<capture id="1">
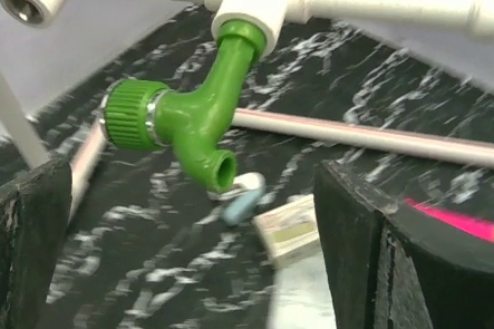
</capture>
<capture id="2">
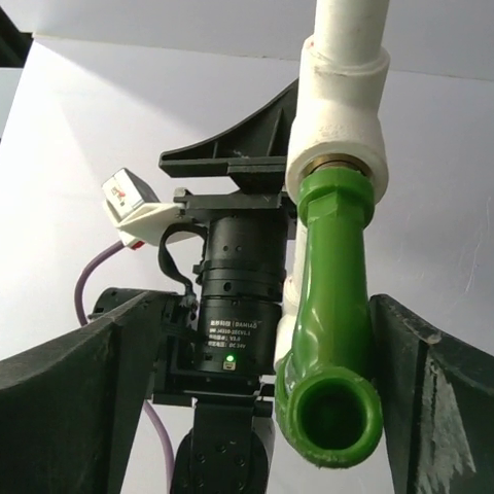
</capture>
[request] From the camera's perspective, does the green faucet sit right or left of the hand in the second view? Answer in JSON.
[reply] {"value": "right"}
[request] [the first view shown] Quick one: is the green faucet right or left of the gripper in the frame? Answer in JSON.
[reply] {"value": "left"}
